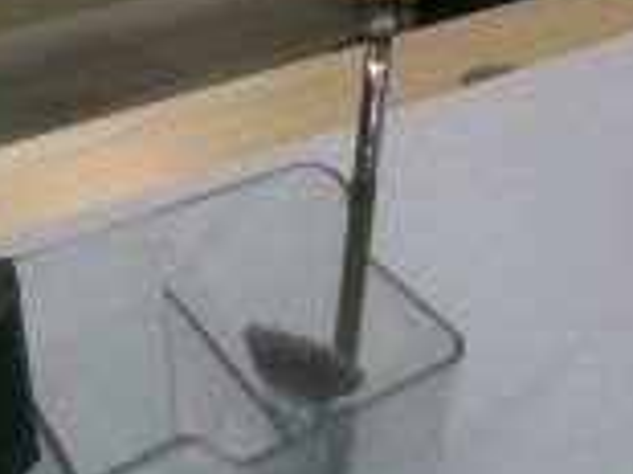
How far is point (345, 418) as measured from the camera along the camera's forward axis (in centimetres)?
16.9

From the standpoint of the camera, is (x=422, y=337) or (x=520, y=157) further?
(x=520, y=157)

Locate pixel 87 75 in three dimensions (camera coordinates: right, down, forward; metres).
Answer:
(-0.463, -0.328, 1.822)

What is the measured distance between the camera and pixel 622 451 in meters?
0.27

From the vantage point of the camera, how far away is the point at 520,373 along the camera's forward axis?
0.30 m

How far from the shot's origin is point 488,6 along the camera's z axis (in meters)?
1.51

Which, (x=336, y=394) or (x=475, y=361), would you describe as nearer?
(x=336, y=394)

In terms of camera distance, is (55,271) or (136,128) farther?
(136,128)

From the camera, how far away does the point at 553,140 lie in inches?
16.58

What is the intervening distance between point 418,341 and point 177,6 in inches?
79.37

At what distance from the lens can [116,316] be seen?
199mm

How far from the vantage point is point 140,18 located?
2.04 metres

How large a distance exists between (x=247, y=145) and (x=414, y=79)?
0.391 feet

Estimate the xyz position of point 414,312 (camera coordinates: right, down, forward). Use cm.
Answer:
(2.2, 1.7, 19.7)

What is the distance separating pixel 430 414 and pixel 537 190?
0.22m

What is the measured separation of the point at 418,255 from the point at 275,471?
19.4 centimetres

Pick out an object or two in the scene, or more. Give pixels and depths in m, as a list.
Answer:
- thin brush (357, 296): 0.207 m
- box (165, 459): 0.144 m

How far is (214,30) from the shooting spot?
201.6cm
